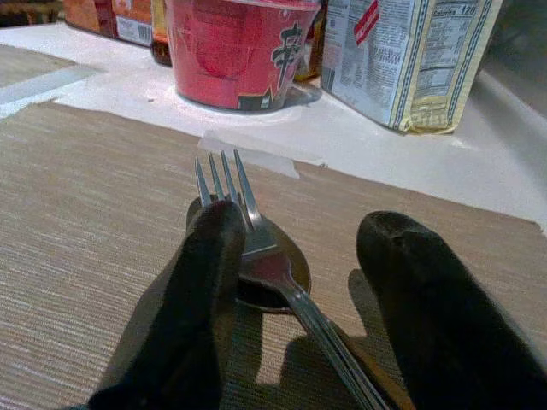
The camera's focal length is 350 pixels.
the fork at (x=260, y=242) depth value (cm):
14.2
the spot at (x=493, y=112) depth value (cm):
34.4
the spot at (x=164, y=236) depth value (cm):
14.3
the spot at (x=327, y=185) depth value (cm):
19.8
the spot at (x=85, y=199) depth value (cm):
15.6
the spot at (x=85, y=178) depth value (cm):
16.9
